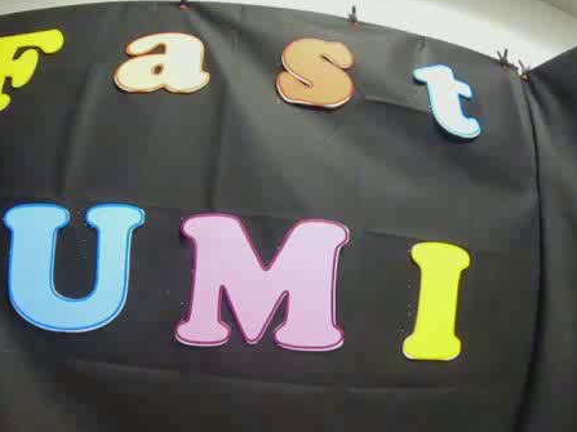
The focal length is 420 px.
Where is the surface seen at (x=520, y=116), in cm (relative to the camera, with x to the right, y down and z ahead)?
(73.0, -39.3, 116.0)

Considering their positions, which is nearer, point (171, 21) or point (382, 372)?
point (382, 372)

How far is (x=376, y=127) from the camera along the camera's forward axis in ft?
3.418

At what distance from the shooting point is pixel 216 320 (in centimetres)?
83.4

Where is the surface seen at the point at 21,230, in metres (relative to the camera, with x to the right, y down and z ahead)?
(-0.589, 0.011, 0.811)

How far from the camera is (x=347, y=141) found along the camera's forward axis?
3.318 feet

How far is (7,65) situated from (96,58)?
272mm

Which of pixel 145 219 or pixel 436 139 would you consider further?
pixel 436 139

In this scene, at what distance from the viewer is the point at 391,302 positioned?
0.911 meters

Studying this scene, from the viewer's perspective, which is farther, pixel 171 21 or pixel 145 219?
pixel 171 21

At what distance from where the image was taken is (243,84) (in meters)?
1.005

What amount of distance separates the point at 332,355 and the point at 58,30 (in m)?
1.229

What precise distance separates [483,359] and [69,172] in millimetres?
1110

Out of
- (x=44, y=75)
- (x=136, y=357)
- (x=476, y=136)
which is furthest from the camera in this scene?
(x=476, y=136)

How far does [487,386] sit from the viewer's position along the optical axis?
2.948 ft

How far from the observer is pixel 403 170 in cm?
101.7

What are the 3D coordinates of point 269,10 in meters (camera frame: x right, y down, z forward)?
(-0.032, -0.697, 1.103)

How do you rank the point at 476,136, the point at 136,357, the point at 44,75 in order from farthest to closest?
the point at 476,136, the point at 44,75, the point at 136,357

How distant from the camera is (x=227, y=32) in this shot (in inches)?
41.40

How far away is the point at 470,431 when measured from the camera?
33.76 inches

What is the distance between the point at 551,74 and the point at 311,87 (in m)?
0.846

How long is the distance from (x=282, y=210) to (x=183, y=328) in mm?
357

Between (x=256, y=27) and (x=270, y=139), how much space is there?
419 millimetres
